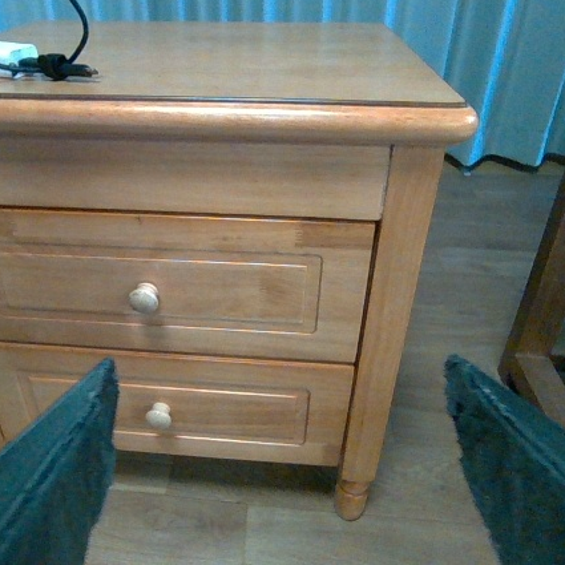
### Relative to the gripper, is the drawer seen at <273, 289> on the right? Return a boolean.
True

### I need the round knob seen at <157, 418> lined up with the gripper without moving the gripper. Should I move it left or right, as it appears in the image?
Right.

### For moving the round knob to the drawer seen at <273, 289>, state the direction in the image: up or down.
Up.

